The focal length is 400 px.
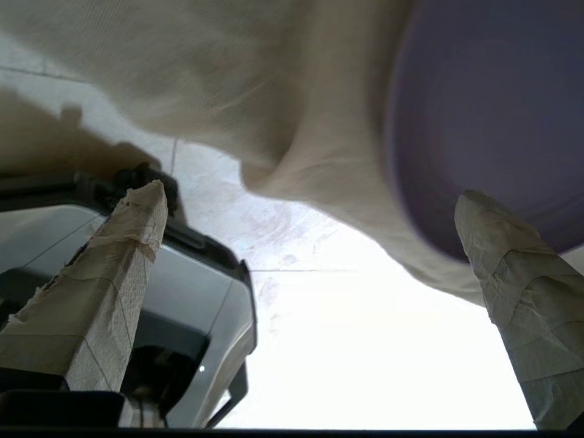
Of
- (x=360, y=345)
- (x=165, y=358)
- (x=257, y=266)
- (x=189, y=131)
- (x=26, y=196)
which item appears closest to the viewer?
(x=189, y=131)

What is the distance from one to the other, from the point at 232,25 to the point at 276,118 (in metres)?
0.04

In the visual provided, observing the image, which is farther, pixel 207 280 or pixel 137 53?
pixel 207 280

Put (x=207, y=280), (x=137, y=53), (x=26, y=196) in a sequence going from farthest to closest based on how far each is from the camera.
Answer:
(x=207, y=280), (x=26, y=196), (x=137, y=53)

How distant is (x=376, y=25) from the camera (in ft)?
0.47

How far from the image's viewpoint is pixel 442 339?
1.17m

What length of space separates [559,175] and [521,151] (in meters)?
0.04

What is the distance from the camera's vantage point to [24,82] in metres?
0.51

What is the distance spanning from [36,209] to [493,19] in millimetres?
389

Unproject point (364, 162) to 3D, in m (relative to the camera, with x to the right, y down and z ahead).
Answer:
(0.033, -0.026, 0.183)

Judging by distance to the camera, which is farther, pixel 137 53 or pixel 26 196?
pixel 26 196

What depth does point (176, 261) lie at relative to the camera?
446mm

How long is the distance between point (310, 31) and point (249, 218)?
61.3 cm

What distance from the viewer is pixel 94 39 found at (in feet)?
0.42

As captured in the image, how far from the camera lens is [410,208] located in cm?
18.9

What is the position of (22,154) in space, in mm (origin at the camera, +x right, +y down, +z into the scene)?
(-389, -93, 557)

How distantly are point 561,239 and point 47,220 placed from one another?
415 millimetres

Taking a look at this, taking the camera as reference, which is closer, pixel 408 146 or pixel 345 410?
pixel 408 146

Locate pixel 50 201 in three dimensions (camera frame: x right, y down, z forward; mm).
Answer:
(-232, -17, 371)

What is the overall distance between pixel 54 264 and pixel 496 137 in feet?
1.34

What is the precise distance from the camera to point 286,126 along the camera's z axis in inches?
6.64

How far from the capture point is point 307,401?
114.7 cm

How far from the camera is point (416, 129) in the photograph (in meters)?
0.18
